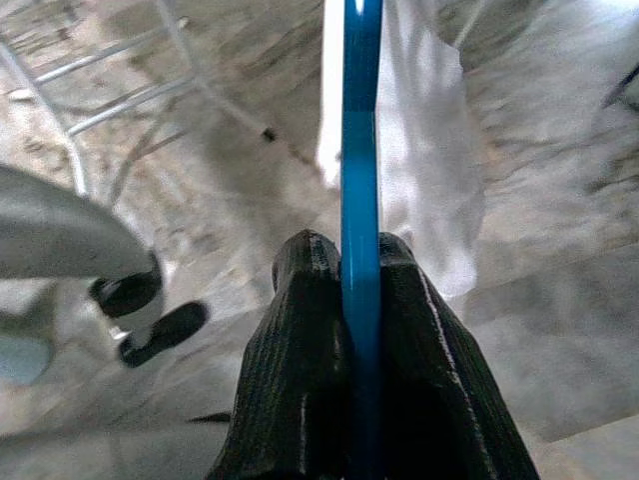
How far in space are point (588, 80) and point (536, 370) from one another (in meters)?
0.765

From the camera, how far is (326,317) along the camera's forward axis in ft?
0.204

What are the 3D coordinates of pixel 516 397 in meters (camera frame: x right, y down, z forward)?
(0.365, 0.293, 0.743)

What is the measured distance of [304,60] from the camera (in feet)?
3.614

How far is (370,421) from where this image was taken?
61 millimetres

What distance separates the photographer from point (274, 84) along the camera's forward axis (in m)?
1.070

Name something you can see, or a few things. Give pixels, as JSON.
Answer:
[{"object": "blue hanger bar", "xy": [359, 180]}, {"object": "white garment", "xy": [423, 169]}]

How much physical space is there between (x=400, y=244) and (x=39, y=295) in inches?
40.14

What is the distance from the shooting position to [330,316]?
63 millimetres

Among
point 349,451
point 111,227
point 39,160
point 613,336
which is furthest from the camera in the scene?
point 39,160

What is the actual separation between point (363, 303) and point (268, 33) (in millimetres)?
1252

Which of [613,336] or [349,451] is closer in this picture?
[349,451]

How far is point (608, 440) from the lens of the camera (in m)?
0.706

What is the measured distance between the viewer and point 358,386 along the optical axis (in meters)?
0.062

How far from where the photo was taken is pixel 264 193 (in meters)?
0.938

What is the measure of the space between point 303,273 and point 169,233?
2.963ft

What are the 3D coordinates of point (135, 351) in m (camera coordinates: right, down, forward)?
(-0.349, 0.215, 0.767)
